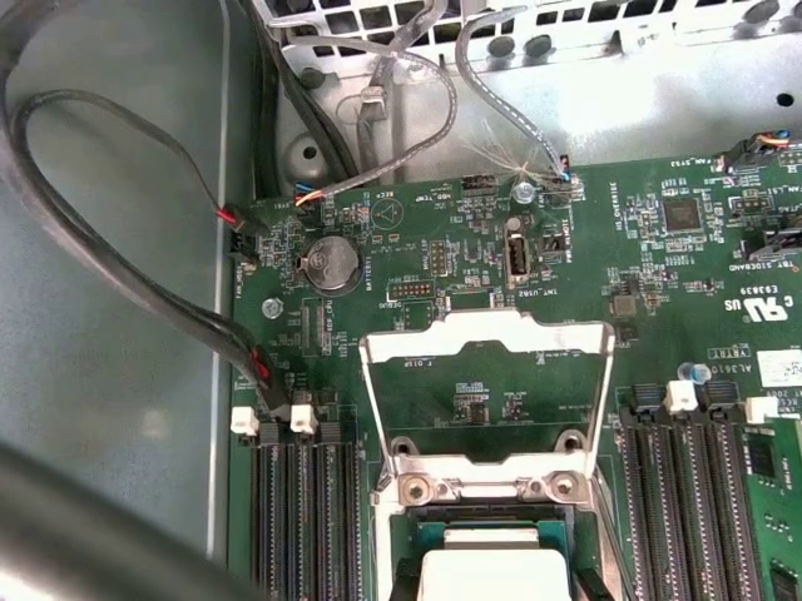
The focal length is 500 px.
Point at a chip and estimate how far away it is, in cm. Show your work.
Location: (681, 212)
Endpoints: (664, 217), (698, 213)
Size in pixels = √((698 − 664)² + (217 − 213)²) = 34 px
Physical size ≈ 1.1 cm
Depth = focal length × physical size ÷ size in pixels = 500 × 1.1 ÷ 34 = 16.2 cm
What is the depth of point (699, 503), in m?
0.149
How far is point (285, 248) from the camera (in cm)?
18.8
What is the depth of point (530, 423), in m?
0.164
